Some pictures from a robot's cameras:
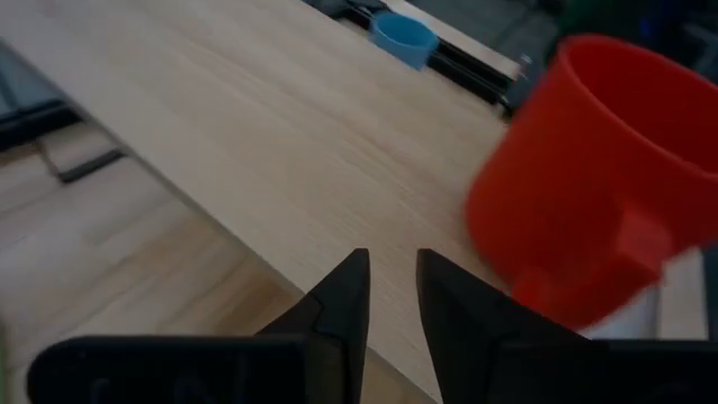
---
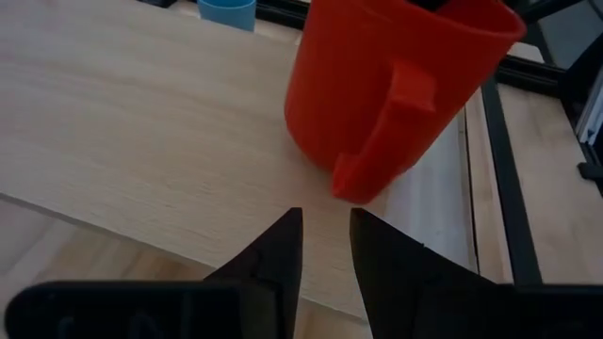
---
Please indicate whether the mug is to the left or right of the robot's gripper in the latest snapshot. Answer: right
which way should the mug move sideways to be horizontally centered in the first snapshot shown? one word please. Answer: left
